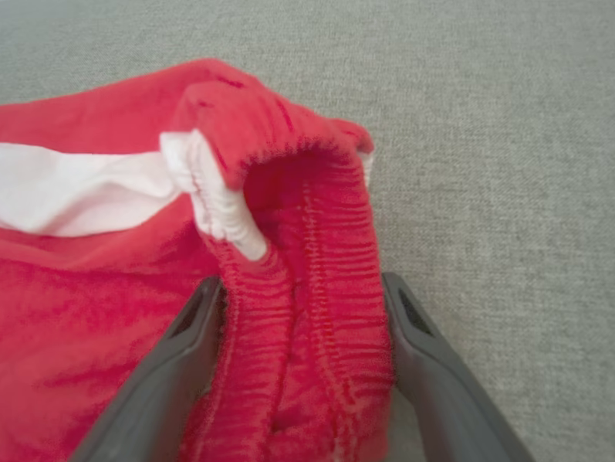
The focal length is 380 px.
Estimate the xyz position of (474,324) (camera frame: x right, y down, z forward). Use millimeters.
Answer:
(44, 24, 97)

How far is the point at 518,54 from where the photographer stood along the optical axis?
0.149 meters

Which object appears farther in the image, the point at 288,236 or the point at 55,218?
the point at 55,218

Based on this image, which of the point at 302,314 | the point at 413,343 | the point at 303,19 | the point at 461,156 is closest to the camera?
the point at 413,343

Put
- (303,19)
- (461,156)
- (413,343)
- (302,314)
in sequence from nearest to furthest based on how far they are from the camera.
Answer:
(413,343) < (302,314) < (461,156) < (303,19)

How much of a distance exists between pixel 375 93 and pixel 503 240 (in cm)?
7.6

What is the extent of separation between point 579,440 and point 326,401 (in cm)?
5.9

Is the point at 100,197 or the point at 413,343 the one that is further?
the point at 100,197

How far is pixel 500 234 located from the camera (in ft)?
0.357

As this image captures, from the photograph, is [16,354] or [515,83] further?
[515,83]

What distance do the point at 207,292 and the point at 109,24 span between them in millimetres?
200

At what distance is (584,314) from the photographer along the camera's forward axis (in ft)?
0.305

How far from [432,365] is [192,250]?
0.250 feet

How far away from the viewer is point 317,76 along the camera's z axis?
0.534 feet

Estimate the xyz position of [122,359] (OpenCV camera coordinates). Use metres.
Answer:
(-0.052, 0.036, 0.105)

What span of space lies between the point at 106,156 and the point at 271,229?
0.229 feet

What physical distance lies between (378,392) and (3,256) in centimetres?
12.8

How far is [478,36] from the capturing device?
0.160 m

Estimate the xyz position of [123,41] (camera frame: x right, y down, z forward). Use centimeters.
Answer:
(-9.6, -9.8, 21.0)

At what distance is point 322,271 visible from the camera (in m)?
0.102

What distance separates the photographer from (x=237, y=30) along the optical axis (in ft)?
0.648

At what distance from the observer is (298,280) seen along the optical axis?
106 mm

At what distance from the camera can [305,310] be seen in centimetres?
10.2
